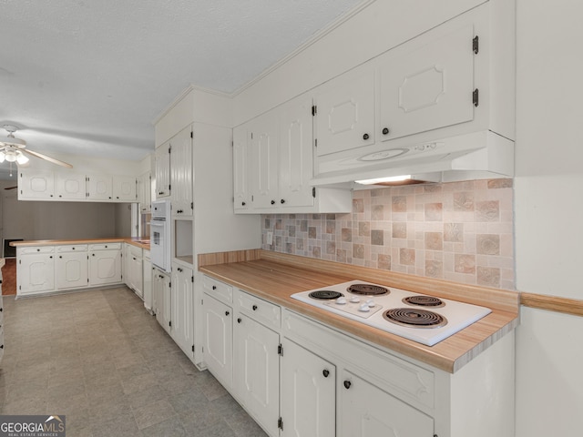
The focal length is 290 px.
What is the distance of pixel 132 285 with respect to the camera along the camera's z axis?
493 cm

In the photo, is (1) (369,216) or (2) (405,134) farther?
(1) (369,216)

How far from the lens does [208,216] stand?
8.64 ft

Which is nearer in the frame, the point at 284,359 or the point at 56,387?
the point at 284,359

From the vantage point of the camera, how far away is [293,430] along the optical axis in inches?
60.9

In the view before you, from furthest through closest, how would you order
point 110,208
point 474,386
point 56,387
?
point 110,208
point 56,387
point 474,386

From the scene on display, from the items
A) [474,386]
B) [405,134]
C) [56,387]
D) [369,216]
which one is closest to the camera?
[474,386]

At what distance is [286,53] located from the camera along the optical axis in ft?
6.86

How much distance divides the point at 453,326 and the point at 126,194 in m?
5.95

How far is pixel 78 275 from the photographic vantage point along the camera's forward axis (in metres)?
5.06

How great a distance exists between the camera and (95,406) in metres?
2.12

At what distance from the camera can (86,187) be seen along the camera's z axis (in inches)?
207

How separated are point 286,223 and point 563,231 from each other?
1.85 meters

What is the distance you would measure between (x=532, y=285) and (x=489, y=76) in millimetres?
912

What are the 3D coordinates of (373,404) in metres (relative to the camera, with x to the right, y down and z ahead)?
(0.31, 0.72, 1.13)

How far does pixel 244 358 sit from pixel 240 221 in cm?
128

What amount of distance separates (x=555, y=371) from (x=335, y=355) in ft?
3.01

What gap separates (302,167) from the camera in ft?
6.51

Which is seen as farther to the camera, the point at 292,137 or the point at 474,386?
the point at 292,137

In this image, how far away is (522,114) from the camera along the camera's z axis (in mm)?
1318

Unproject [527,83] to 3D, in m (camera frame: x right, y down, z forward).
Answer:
(1.04, -0.60, 1.30)

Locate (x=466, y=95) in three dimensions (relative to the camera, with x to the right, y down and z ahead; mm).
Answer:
(707, -498, 1186)

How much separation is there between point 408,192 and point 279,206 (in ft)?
2.99
